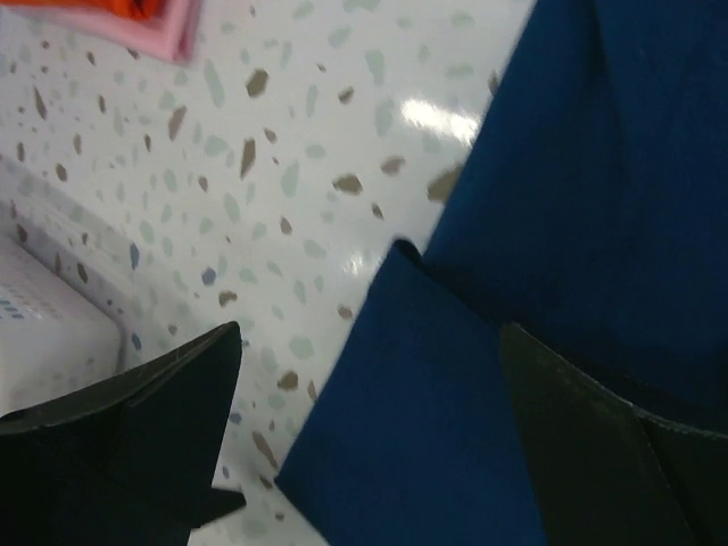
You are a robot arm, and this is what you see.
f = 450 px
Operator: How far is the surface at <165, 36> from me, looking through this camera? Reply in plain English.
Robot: That's 11.3 inches.
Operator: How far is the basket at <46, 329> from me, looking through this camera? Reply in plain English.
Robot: That's 12.6 inches.
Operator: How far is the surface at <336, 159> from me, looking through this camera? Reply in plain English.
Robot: That's 9.9 inches.
